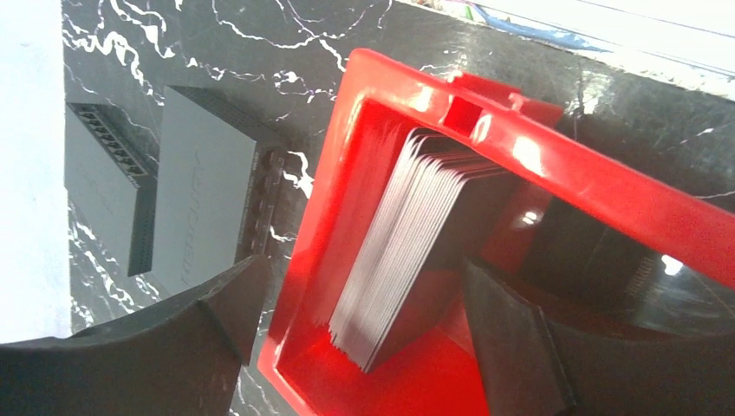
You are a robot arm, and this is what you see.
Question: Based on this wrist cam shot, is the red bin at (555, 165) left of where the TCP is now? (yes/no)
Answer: no

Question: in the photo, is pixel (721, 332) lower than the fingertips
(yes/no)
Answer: yes

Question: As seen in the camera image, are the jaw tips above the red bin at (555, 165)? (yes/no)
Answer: no

